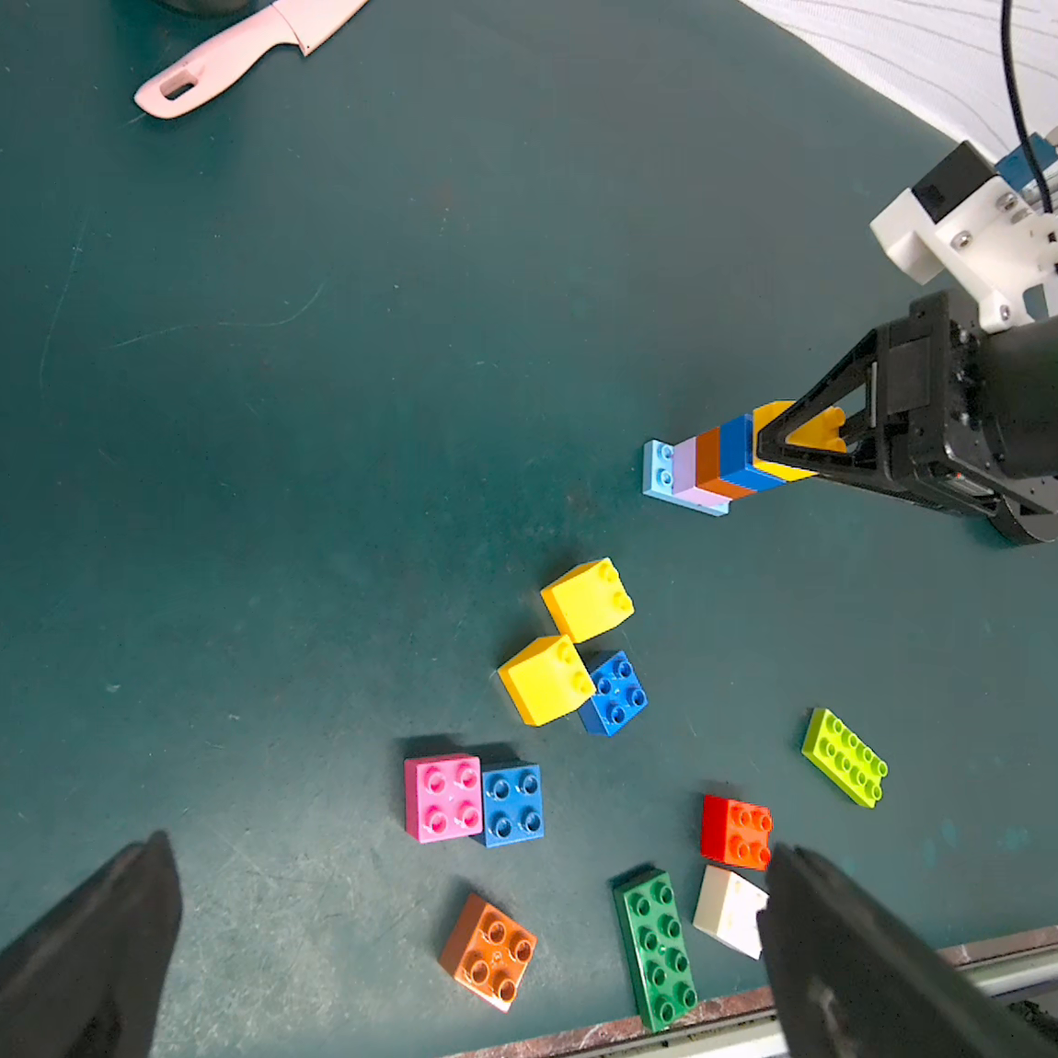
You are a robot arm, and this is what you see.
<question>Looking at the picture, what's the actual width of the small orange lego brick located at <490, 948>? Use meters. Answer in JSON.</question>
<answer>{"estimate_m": 0.04}</answer>
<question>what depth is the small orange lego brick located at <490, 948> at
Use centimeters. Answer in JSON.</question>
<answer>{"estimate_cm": 28}</answer>
